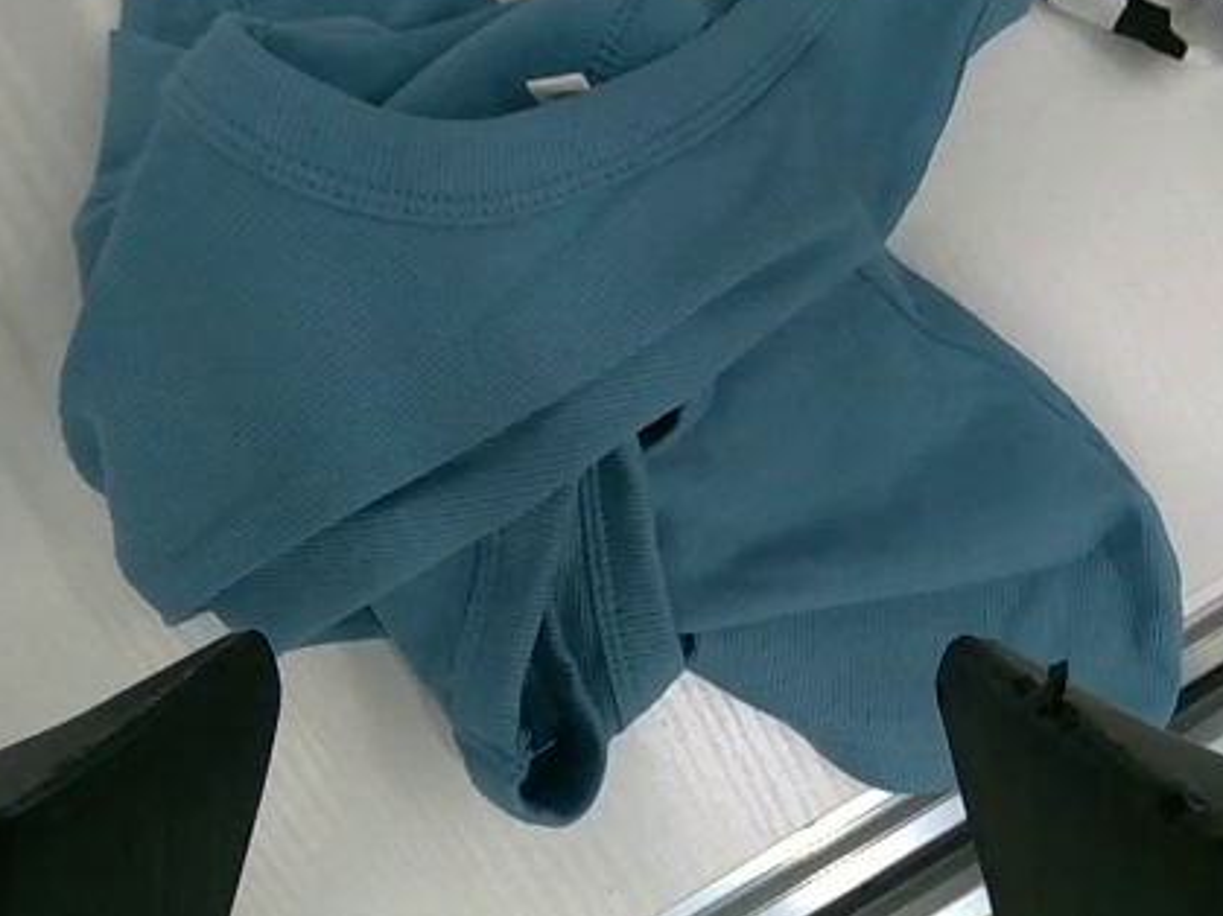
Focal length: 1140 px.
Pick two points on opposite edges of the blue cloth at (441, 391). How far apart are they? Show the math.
Physical size ≈ 20.3 cm
Edges: (77, 464), (938, 292)
Size in pixels = √((938 − 77)² + (464 − 292)²) = 878 px
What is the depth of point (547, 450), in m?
0.22
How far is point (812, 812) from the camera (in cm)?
30.2
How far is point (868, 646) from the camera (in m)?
0.29
